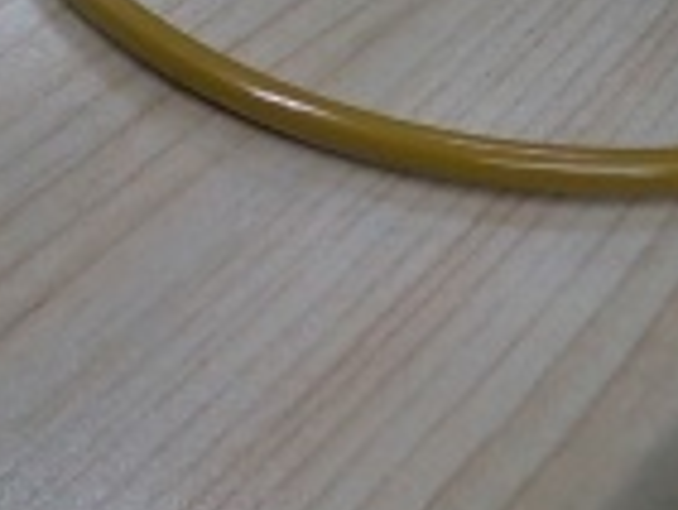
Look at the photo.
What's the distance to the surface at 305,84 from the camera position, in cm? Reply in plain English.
Estimated at 12.8 cm.

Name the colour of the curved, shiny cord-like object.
It is a mustard yellow.

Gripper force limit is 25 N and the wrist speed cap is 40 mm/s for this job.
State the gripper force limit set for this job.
25 N

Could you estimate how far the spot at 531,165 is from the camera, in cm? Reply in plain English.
11.9 cm.

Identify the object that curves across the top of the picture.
It is a smooth, glossy yellow tube or cable, though I can't tell exactly which.

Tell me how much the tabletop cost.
I can't tell what the tabletop cost from a photo.

